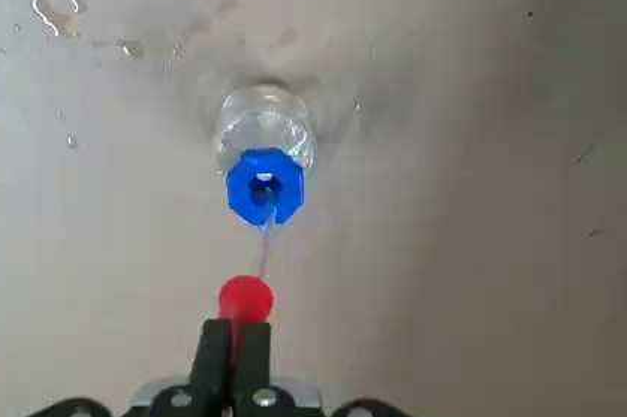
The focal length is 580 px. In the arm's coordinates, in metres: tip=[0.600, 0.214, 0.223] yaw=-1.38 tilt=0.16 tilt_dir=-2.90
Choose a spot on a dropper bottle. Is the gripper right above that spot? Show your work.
Dropper bottle: at (262, 151)
Spot straight below the gripper: (250, 200)
Error right in the picture ≈ 0.006 m
Error up in the picture ≈ 0.021 m
Picture right, in the arm's axes = (cos(yaw), sin(yaw)) = (cos(-1.38), sin(-1.38)) = (0.190, -0.982)
Picture up, in the arm's axes = (-sin(yaw), cos(yaw)) = (0.982, 0.190)
Move = error right × picture right + error up × picture up = 0.006 × (0.190, -0.982) + 0.021 × (0.982, 0.190) = (0.022, -0.002) m
Goal = tip + move = (0.600, 0.214) + (0.022, -0.002) = (0.622, 0.212) m
Distance to move = √(0.022² + (-0.002)²) = 0.022 m
Lined up (within 0.02 m)? 0.022 ≥ 0.02, so no
